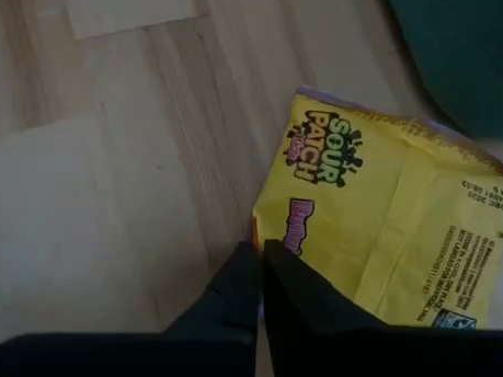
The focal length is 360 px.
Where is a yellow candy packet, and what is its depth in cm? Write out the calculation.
Position in the image: (386, 201)
Opposite edges: (267, 182), (502, 248)
Apparent span = √((502 − 267)² + (248 − 182)²) = 244 px
Actual span ≈ 7.5 cm
Distance from the camera = focal length × actual span / apparent span = 360 × 7.5 / 244 = 11.1 cm
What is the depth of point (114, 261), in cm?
9.5
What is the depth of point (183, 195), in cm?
10.0
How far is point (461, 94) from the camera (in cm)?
11.2
